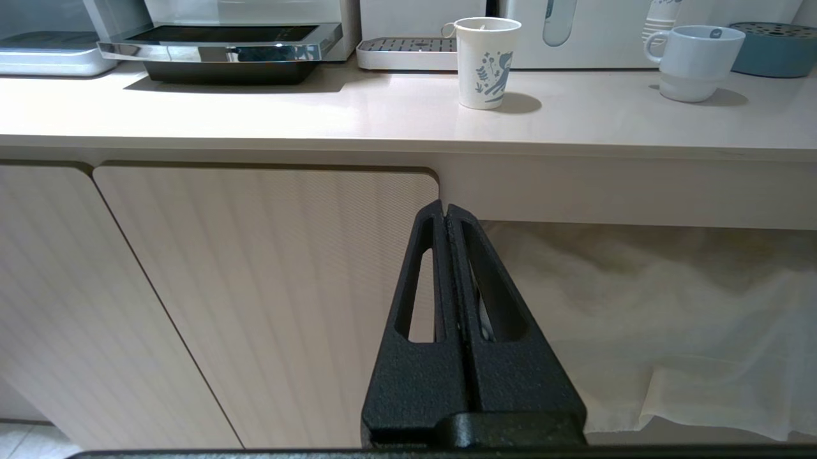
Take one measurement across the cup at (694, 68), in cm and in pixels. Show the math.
True size ≈ 9.7 cm
Edge pixels: (694, 25), (694, 101)
Size in the image = 101 − 25 = 76 px
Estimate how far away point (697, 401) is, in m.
0.728
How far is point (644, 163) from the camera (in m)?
0.438
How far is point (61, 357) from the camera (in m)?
0.758
